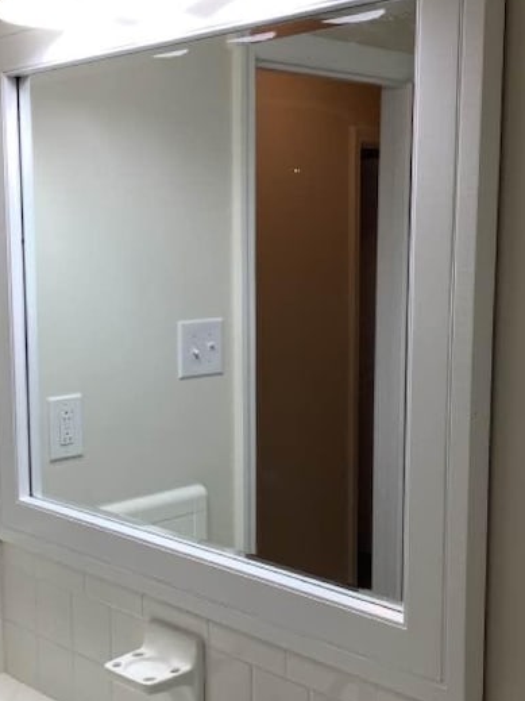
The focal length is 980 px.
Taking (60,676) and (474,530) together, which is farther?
(60,676)

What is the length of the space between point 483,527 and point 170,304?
2.50ft

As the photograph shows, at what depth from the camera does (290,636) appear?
121 centimetres

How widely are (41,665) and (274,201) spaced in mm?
865

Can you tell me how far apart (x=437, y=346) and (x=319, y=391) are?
0.37 metres

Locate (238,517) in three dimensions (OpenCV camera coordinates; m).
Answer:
(-0.04, 0.24, 1.42)

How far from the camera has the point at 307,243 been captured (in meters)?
1.45

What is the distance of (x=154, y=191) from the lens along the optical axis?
5.41 feet

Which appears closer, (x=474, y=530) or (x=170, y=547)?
(x=474, y=530)

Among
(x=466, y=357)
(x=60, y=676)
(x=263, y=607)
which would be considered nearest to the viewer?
(x=466, y=357)

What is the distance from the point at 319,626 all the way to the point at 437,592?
0.58 ft

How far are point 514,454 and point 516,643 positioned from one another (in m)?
0.20

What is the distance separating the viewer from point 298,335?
57.4 inches

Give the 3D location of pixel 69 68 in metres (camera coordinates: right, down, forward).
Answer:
(-0.30, -0.43, 1.50)

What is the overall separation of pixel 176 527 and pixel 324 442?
0.27 metres

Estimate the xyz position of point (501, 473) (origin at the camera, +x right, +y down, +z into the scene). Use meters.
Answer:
(0.25, 0.13, 1.04)

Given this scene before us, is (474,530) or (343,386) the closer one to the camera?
(474,530)

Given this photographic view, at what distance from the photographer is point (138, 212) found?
5.43 ft

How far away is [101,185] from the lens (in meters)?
1.64

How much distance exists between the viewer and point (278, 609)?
1219 millimetres

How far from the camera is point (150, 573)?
1395 millimetres

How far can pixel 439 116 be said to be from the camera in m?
1.02

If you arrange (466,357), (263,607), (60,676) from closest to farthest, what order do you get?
(466,357), (263,607), (60,676)
